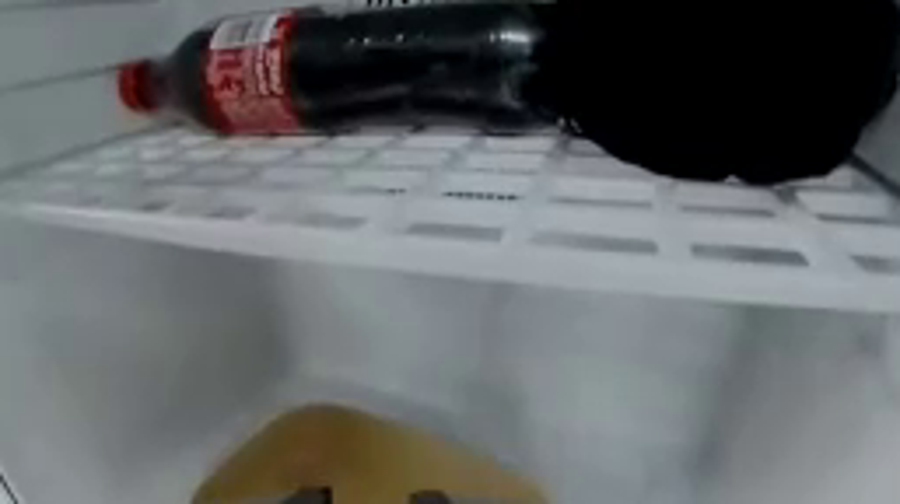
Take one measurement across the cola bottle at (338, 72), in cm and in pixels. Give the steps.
Real span ≈ 5.1 cm
Edge pixels: (337, 11), (340, 127)
Apparent span = √((340 − 337)² + (127 − 11)²) = 116 px
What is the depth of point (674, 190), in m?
0.140
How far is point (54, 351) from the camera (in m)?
0.266
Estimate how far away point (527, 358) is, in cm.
32.5
